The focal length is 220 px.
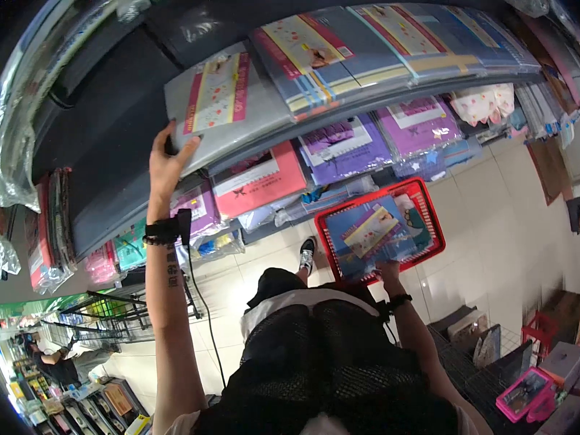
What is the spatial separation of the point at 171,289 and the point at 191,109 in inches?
14.26

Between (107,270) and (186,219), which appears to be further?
(107,270)

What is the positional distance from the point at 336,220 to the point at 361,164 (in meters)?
0.269

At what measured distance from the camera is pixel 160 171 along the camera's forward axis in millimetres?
346

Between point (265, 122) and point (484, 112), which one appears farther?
point (484, 112)

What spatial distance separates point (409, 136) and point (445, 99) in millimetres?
378

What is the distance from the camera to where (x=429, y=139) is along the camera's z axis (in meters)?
0.592

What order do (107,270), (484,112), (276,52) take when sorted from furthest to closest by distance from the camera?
(107,270), (484,112), (276,52)

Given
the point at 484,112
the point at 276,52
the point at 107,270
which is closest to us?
the point at 276,52

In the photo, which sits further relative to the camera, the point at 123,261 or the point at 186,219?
the point at 123,261

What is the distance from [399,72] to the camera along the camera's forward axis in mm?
309

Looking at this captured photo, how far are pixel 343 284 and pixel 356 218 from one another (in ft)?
0.852

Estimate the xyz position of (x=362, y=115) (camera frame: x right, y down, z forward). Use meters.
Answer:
(0.233, -0.330, 0.640)

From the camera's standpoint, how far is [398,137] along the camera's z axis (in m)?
0.602

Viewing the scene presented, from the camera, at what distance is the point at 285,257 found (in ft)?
4.982

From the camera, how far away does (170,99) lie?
1.351 ft

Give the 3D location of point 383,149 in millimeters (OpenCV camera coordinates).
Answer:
(294, -214, 637)

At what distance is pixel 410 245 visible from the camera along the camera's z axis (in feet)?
2.433

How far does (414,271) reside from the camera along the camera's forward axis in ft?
4.488

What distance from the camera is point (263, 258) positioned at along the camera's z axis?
1.576 meters

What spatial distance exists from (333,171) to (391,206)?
0.326 m

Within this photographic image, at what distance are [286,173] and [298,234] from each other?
93.2 cm

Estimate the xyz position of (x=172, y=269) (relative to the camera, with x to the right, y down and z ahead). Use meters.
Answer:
(-0.221, 0.096, 0.369)
